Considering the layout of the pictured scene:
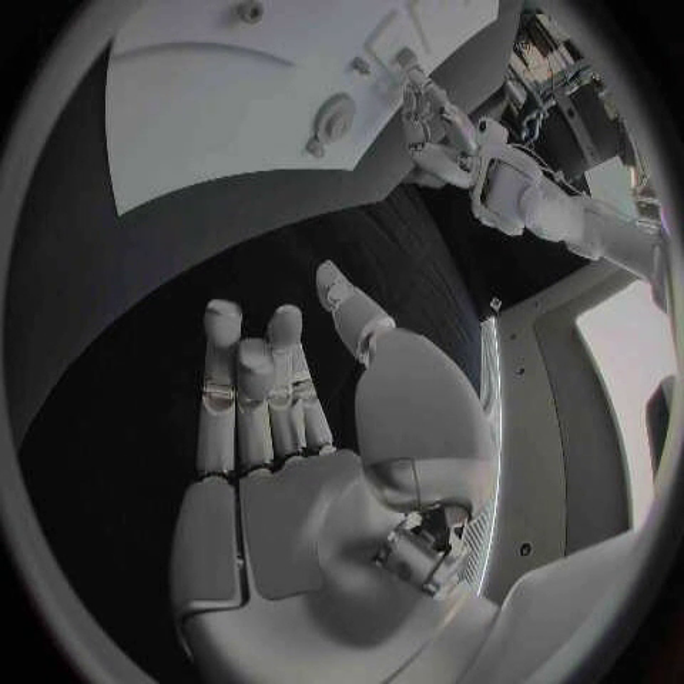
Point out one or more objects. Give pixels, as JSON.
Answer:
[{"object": "board", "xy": [215, 116]}]

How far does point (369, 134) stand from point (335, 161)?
0.255 ft

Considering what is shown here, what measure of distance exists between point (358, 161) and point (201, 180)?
325mm

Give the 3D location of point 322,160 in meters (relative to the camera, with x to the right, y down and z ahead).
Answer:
(-0.021, -0.233, 0.258)

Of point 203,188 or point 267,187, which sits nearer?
point 203,188

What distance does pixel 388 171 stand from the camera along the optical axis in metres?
0.491

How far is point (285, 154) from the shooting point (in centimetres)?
19.6

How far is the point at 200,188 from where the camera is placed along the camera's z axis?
0.495 ft

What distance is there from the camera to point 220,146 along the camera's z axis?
124 mm

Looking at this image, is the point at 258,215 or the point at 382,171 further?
the point at 382,171

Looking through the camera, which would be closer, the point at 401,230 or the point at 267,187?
the point at 267,187

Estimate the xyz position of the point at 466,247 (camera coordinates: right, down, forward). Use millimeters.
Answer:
(2213, -1259, 2664)

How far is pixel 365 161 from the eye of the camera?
1.179 feet

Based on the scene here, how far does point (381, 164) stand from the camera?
0.420 m

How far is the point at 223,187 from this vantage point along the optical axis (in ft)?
0.573

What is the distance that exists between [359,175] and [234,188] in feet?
1.098

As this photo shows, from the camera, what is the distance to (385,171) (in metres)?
0.479

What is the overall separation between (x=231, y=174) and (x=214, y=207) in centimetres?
4.6
